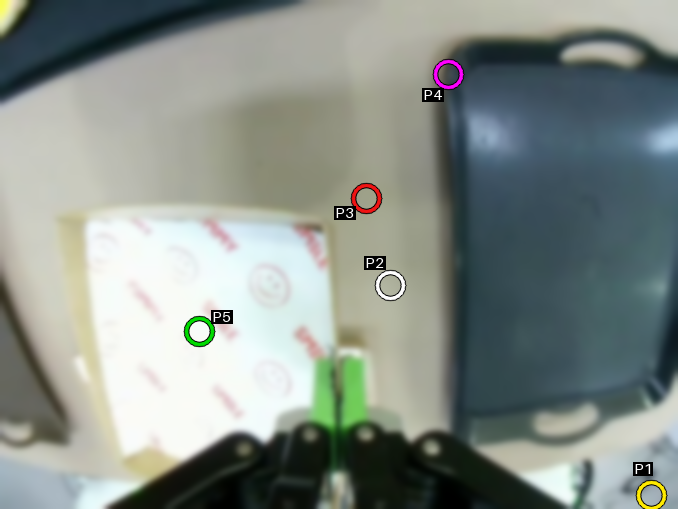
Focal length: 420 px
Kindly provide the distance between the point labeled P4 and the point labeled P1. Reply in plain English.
About 2.918 m, straight-line.
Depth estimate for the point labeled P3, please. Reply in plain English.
It's about 0.340 m away.
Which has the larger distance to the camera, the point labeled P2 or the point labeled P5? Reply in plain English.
The point labeled P2 is further.
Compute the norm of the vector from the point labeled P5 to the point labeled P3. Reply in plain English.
roughly 0.203 m
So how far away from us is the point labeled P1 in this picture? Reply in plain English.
Its depth is about 1.816 m.
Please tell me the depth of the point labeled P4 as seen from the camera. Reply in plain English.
I'd estimate 0.272 m.
